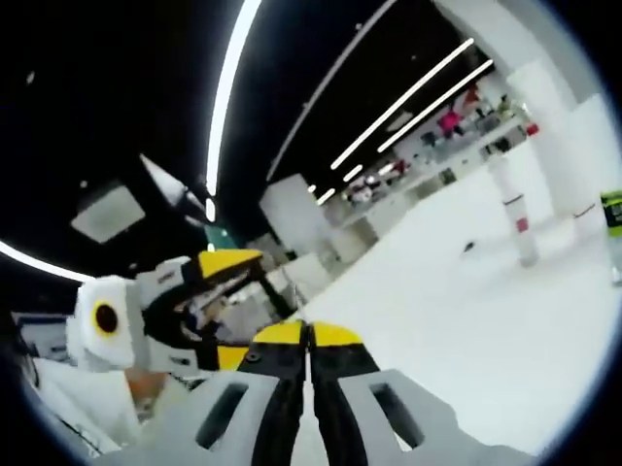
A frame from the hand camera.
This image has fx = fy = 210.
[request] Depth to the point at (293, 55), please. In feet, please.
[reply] 6.3 feet
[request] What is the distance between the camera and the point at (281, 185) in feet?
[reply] 16.3 feet
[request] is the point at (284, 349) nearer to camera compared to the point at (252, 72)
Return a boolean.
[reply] True
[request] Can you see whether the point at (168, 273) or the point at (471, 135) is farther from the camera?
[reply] The point at (471, 135)
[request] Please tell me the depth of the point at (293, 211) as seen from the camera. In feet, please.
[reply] 16.0 feet
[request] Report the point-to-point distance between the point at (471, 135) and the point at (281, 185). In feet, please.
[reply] 15.0 feet
